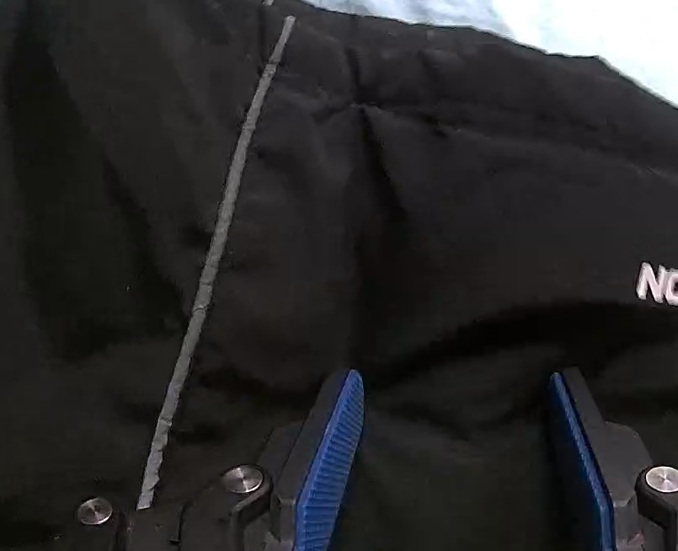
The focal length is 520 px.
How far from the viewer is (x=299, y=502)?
78mm

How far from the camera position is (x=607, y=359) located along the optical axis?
12.0 centimetres

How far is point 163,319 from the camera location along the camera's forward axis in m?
0.117

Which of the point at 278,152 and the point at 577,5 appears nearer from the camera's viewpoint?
the point at 278,152

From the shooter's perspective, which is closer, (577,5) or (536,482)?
(536,482)

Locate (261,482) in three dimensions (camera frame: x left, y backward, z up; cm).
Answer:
(1.4, -8.1, -3.4)

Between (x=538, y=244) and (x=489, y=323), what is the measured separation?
2.3cm

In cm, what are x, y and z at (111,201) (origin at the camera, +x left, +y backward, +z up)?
(5.2, -10.8, 1.5)

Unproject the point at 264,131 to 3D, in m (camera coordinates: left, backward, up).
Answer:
(0.020, -0.127, 0.035)

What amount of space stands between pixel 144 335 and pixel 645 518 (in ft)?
0.352

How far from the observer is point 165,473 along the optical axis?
4.27 inches

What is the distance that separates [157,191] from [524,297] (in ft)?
0.288

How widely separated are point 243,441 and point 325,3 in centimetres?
14.4

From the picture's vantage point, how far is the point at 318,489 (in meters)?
0.084

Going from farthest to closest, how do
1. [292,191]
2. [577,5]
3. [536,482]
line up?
1. [577,5]
2. [292,191]
3. [536,482]

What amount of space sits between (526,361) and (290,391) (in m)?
0.057

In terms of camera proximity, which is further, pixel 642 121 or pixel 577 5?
pixel 577 5

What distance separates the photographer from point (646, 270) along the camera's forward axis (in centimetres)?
11.6

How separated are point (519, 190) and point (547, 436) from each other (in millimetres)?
61

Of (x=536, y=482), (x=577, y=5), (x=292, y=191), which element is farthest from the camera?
(x=577, y=5)

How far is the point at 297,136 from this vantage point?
12.9 centimetres

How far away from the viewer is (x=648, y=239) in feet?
0.388

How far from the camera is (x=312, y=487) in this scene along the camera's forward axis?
8.2 centimetres
